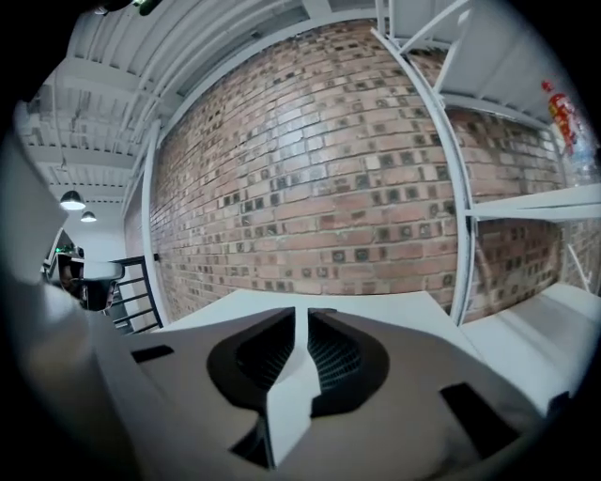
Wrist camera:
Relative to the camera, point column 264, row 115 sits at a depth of 562 millimetres.
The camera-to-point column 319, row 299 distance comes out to 501 millimetres.
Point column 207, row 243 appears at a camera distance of 776 millimetres.
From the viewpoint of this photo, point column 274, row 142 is 553 millimetres away.
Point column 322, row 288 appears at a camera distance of 528 millimetres.
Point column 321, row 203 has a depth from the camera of 503 millimetres.
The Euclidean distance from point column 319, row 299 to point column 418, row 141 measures 678 millimetres.
